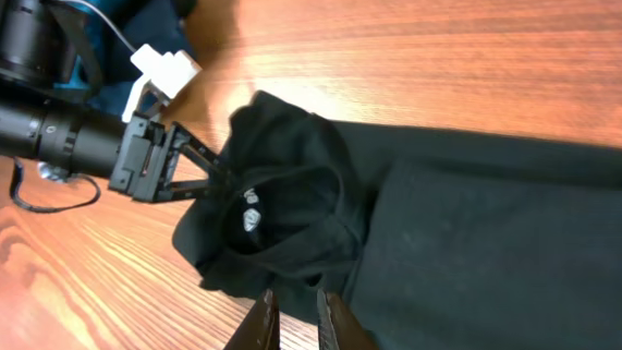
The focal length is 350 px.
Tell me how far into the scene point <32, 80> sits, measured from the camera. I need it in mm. About 247 millimeters.
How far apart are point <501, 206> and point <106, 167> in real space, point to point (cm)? That's roughly 29.6 centimeters.
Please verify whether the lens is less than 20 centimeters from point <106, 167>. no
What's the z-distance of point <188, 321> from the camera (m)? Estimated at 0.367 meters.
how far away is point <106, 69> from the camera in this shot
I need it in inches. Maybe 16.1 inches.
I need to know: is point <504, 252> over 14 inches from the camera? no
